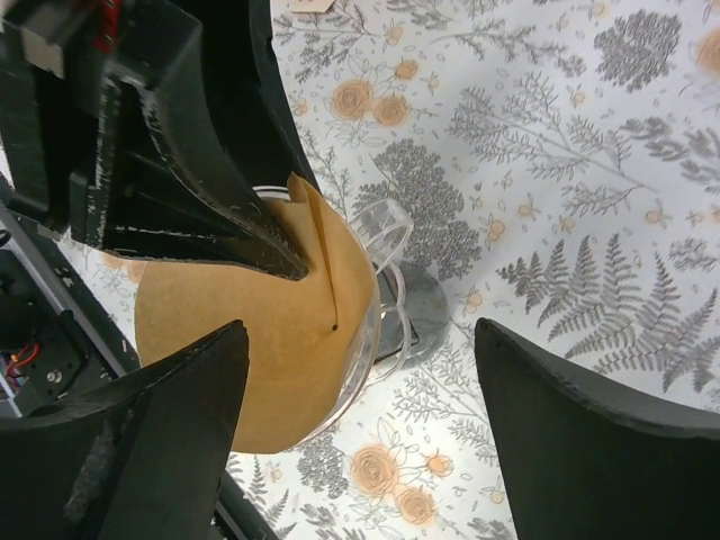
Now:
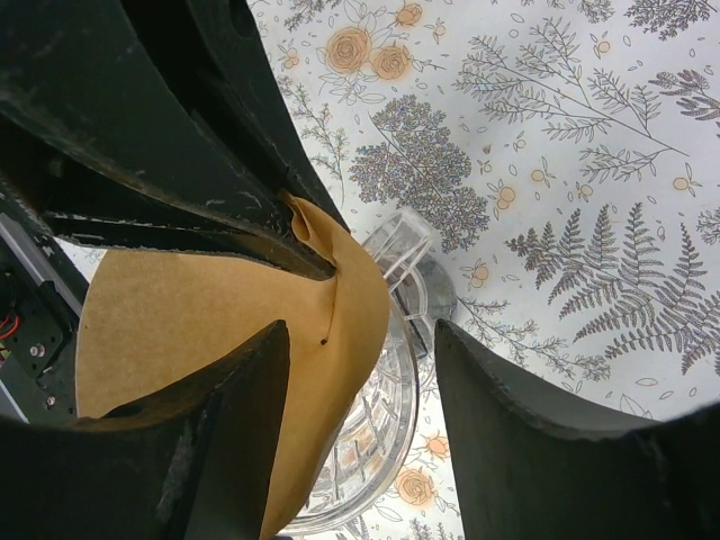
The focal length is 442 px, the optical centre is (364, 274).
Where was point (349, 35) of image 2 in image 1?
[353, 87]
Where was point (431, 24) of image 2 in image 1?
[426, 77]
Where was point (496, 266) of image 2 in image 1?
[489, 292]
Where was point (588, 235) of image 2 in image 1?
[572, 264]
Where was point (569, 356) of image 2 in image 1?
hidden
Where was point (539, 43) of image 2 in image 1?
[522, 94]
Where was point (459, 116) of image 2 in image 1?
[452, 157]
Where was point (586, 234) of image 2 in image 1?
[570, 263]
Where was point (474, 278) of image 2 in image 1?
[468, 304]
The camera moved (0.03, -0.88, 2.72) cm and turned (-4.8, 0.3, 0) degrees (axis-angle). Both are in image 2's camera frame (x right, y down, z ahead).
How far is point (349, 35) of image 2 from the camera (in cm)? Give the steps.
Same point in image 1: (353, 87)
Lens distortion: small
Corrected for the turn = (353, 87) rotated by (4.8, -0.3, 0) degrees = (350, 42)
Disparity in y = 42 − 35 = 7 px, too small to triangulate
Depth ≈ 36.3 cm
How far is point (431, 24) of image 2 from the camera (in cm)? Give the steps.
Same point in image 1: (426, 77)
Lens distortion: small
Corrected for the turn = (426, 77) rotated by (4.8, -0.3, 0) degrees = (426, 31)
Disparity in y = 31 − 24 = 7 px, too small to triangulate
Depth ≈ 34.1 cm
